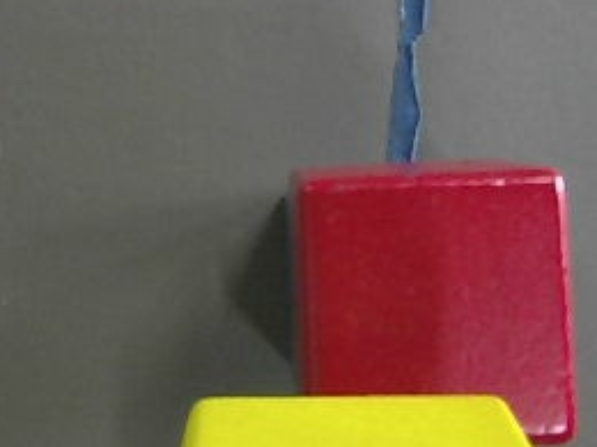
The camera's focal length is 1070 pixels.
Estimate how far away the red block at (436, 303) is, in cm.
20.3
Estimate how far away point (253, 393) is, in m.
0.289
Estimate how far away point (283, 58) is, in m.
0.293
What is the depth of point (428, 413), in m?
0.163
